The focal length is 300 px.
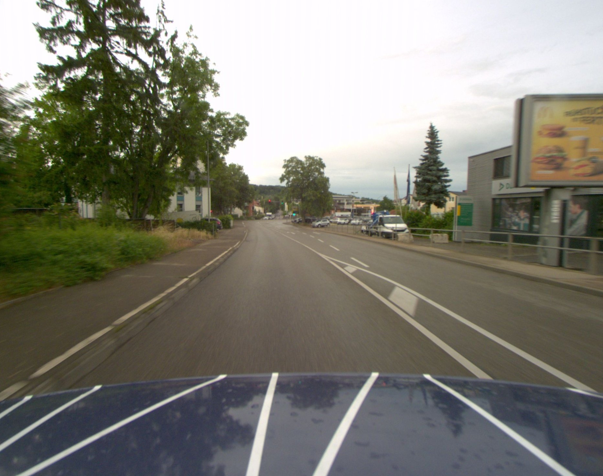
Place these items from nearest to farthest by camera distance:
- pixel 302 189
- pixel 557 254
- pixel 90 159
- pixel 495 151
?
pixel 557 254, pixel 90 159, pixel 495 151, pixel 302 189

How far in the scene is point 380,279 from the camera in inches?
329

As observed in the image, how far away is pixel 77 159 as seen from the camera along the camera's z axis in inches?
686

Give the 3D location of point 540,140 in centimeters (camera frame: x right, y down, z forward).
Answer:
(725, -302, 963)

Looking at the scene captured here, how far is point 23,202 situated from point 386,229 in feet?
78.4

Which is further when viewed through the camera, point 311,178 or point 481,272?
point 311,178

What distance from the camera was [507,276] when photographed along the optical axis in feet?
27.6

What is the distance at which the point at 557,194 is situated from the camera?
32.5 feet

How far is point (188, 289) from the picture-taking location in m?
6.88

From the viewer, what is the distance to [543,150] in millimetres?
9700

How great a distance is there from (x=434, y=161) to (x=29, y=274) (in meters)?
33.4

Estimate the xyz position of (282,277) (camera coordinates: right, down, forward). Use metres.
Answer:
(-0.60, 1.15, 8.78)

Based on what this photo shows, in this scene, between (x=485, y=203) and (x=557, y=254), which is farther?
(x=485, y=203)

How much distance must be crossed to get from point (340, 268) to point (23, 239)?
29.3ft

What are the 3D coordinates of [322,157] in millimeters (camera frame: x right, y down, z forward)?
(4235, -17973, 65683)

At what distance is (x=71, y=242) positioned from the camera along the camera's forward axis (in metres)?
7.72

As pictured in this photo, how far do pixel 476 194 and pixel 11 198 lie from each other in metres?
27.8

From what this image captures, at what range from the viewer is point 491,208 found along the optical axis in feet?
76.6

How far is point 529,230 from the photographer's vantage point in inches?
789

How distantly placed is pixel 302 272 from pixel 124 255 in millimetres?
5557

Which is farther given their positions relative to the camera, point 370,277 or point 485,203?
point 485,203

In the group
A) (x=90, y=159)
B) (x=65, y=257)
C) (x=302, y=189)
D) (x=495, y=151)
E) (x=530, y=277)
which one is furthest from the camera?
(x=302, y=189)

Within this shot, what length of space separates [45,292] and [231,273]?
16.1ft
